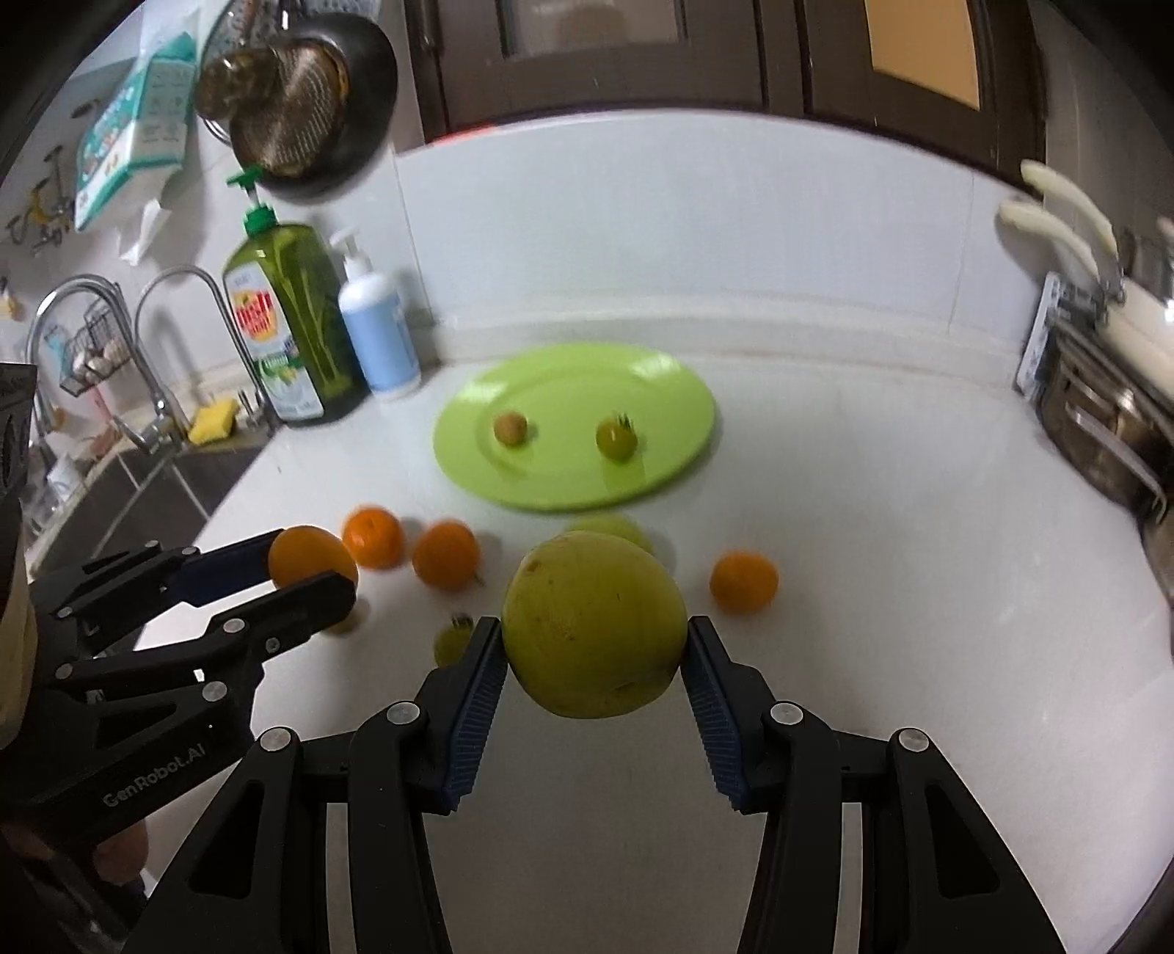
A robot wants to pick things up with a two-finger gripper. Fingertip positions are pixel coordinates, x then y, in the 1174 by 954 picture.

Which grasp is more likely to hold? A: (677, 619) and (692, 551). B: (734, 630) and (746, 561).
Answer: B

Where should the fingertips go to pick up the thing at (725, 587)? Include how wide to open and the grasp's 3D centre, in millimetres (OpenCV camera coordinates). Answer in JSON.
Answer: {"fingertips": [[680, 565], [803, 622]], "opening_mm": 76, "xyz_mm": [79, 47, 230]}

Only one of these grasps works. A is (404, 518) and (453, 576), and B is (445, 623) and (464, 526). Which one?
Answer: B

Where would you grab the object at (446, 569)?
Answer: [[401, 557], [515, 586]]

